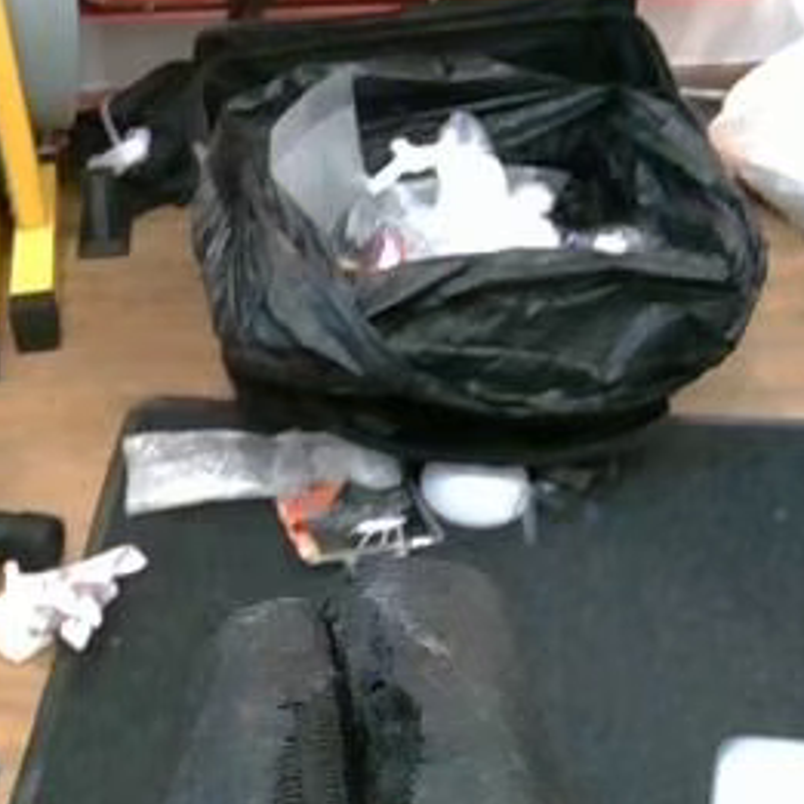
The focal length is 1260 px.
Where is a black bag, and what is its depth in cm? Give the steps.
Position in the image: (509, 355)
Opposite edges: (201, 258), (762, 258)
Apparent size = 762 − 201 = 561 px
Physical size ≈ 47.9 cm
Distance = focal length × physical size / apparent size = 1260 × 47.9 / 561 = 107.6 cm
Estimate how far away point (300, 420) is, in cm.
117.2
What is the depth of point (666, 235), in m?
1.130
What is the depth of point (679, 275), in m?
1.064
